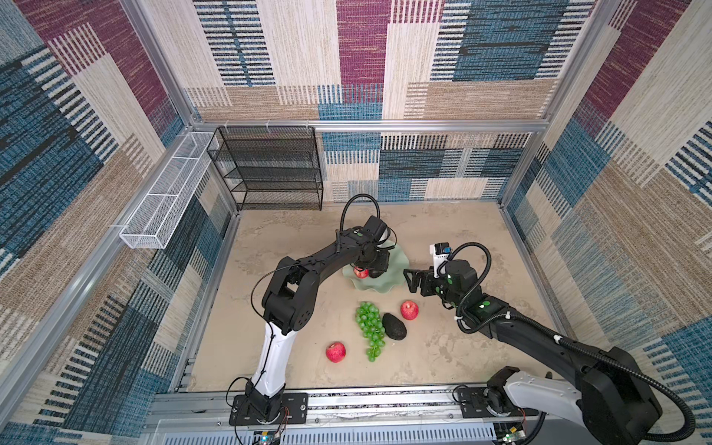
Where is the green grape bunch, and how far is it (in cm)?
(369, 320), 86.8 cm
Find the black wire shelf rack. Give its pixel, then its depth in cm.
(265, 168), 112.9 cm
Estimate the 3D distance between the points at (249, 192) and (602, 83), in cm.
122.2
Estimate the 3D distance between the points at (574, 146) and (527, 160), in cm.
23.1
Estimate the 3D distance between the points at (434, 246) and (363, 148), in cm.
50.9
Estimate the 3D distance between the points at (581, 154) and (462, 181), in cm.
42.6
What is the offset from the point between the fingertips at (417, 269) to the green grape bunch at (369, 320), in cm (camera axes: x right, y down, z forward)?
-14.3, 15.9, 1.5
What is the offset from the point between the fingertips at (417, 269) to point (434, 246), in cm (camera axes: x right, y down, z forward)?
2.7, -7.4, -9.2
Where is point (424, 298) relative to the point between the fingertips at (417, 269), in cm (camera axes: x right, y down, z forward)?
4.5, 11.3, 9.9
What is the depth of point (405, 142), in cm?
105.6
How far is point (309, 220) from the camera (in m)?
1.179
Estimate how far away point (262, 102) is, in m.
0.912
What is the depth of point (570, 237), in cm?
89.0
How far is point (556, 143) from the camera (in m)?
0.943
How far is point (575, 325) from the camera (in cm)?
87.6
